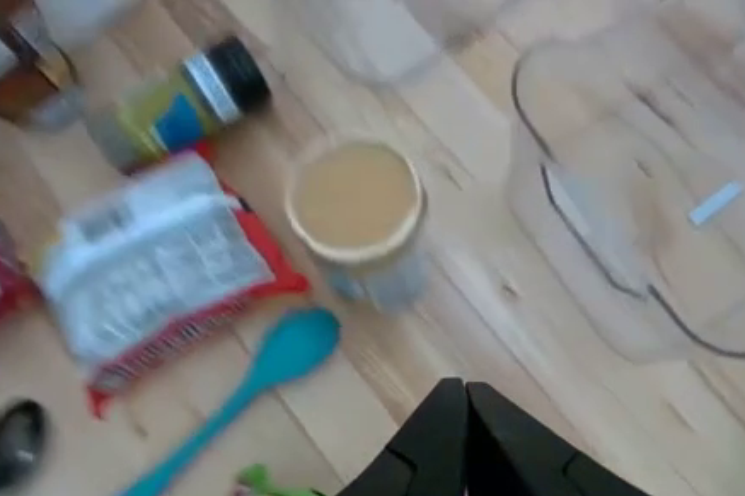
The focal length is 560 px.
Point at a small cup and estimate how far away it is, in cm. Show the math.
Location: (355, 213)
Endpoints: (290, 222), (423, 225)
Span in pixels = √((423 - 290)² + (225 - 222)²) = 133 px
Physical span ≈ 5.6 cm
Distance from the camera = focal length × physical span / span in pixels = 560 × 5.6 / 133 = 23.6 cm
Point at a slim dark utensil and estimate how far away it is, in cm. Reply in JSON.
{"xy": [7, 452], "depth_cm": 31.2}
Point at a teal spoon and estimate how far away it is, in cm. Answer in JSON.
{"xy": [302, 338], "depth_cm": 32.4}
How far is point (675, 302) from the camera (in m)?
0.34
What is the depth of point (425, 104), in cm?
36.8
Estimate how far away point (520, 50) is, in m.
0.38
